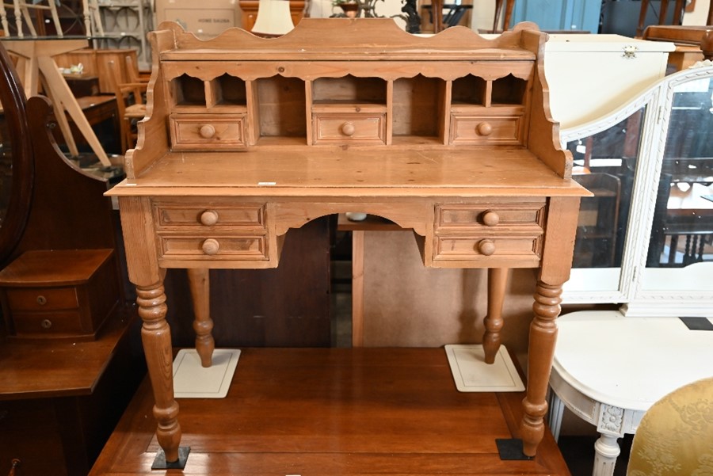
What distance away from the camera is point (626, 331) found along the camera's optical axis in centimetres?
187

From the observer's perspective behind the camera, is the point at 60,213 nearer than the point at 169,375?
No

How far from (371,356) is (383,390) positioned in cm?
20

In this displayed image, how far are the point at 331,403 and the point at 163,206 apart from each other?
810mm

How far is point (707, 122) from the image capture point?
179 cm

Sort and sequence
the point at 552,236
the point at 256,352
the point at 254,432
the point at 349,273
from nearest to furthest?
the point at 552,236 < the point at 254,432 < the point at 256,352 < the point at 349,273

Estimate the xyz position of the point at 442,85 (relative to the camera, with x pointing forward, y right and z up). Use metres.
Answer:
(1.66, 0.23, 0.41)

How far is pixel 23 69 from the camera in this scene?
256 centimetres

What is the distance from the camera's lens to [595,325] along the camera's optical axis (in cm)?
190

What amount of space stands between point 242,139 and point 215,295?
25.9 inches

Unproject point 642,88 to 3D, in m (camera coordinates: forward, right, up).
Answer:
(1.87, 0.88, 0.46)

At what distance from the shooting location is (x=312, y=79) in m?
1.60

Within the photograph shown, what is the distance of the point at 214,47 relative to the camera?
1663 mm

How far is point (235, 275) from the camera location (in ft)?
6.80

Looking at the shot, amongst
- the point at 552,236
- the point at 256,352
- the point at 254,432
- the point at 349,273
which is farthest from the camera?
the point at 349,273

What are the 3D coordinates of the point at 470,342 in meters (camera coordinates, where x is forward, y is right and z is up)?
(2.16, 0.40, -0.37)

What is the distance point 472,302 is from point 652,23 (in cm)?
470

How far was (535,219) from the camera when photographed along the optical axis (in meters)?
1.41

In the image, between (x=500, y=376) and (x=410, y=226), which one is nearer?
(x=410, y=226)

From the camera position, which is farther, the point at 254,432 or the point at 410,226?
the point at 254,432

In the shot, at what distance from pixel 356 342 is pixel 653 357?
941 millimetres

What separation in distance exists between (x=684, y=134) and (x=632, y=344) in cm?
64

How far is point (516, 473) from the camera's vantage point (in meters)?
1.57
